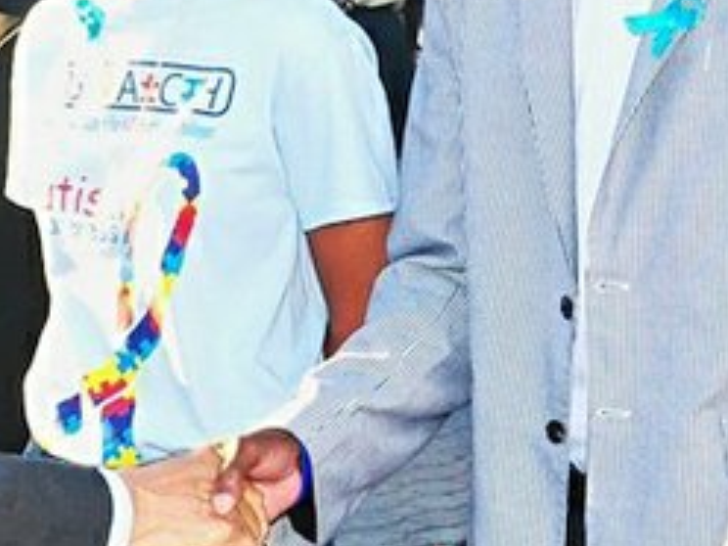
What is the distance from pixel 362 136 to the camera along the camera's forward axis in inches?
141

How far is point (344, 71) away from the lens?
359 centimetres

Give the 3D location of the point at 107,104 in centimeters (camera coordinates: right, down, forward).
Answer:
(-38, -25, 369)

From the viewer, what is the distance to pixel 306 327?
3.69 meters

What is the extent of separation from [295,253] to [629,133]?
71 centimetres

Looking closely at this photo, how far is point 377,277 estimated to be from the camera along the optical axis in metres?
3.61

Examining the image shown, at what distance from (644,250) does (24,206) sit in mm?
1153

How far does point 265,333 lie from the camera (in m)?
3.62

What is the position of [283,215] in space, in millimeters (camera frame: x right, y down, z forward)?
(-116, -82, 3603)

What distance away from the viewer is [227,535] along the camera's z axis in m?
3.28

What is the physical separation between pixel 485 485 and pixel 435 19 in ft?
2.13

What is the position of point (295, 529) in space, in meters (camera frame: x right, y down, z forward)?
(-0.10, 0.35, 3.46)

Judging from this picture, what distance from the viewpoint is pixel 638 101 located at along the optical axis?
10.1 feet

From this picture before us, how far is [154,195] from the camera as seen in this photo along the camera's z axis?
11.8 feet

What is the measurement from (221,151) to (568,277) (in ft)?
2.06

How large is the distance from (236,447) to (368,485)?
0.69ft

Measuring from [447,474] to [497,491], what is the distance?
219 inches

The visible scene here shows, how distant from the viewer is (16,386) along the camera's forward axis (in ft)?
13.0
